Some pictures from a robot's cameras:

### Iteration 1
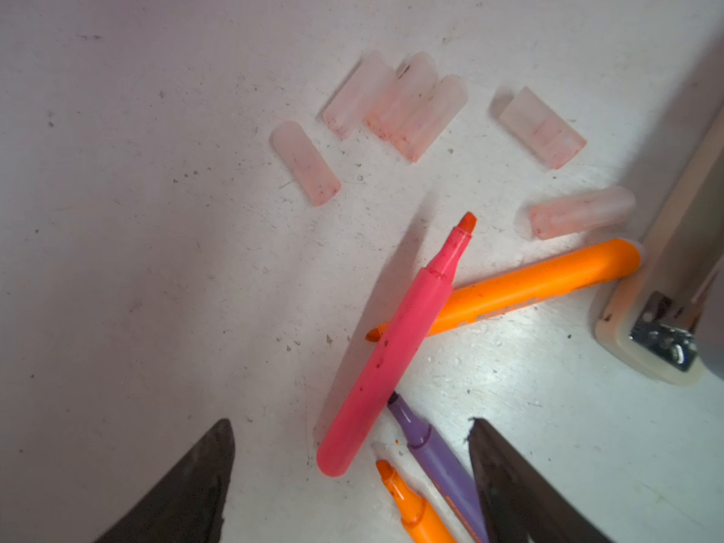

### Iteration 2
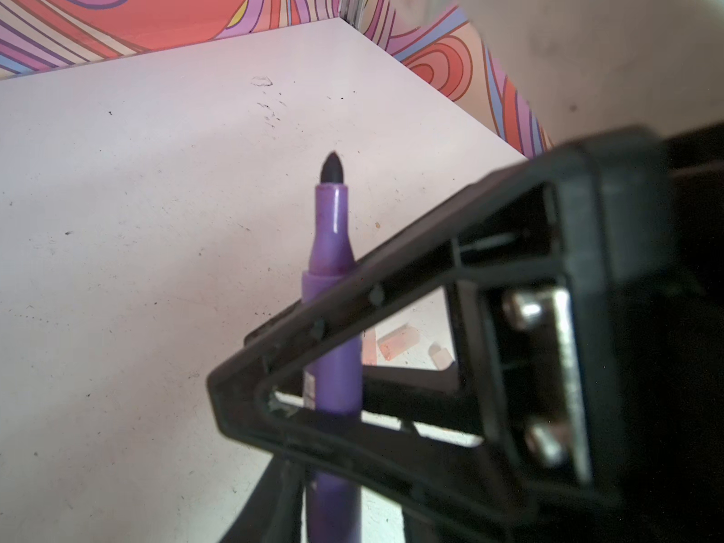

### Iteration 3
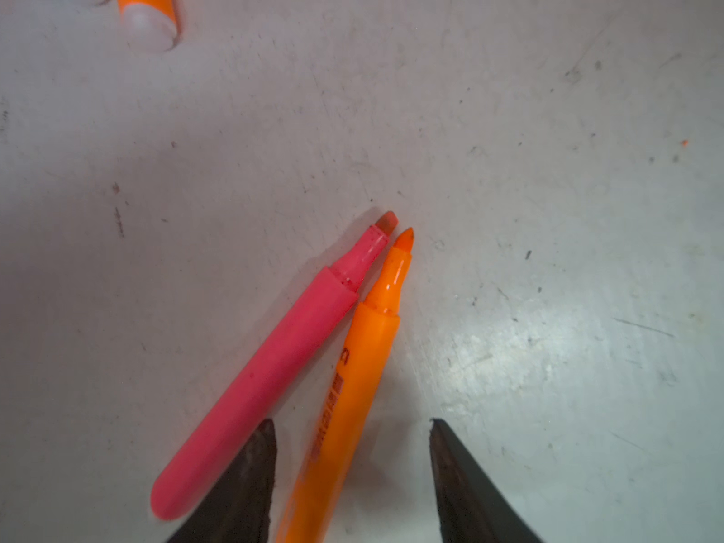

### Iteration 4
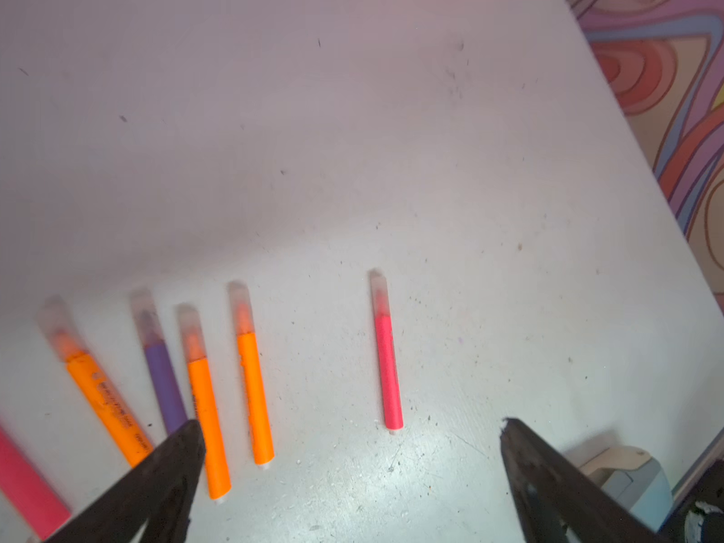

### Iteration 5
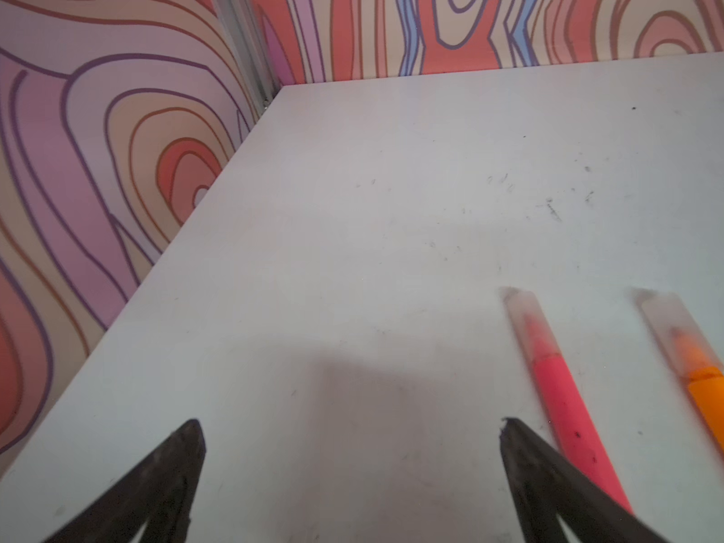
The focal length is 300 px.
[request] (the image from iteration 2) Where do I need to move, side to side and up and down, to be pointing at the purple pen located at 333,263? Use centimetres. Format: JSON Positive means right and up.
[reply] {"right_cm": -0.4, "up_cm": 5.2}
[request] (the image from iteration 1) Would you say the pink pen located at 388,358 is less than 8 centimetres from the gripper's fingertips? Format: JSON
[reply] {"result": true}
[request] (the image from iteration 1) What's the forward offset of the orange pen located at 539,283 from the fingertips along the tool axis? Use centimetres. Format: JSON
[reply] {"result_cm": 5.0}
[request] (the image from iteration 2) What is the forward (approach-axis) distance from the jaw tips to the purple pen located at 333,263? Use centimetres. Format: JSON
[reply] {"result_cm": 1.1}
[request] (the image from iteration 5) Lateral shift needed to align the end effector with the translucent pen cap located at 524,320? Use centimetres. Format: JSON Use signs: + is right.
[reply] {"right_cm": 9.6}
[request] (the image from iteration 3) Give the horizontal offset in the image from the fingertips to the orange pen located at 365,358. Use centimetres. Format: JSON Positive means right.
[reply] {"right_cm": 0.5}
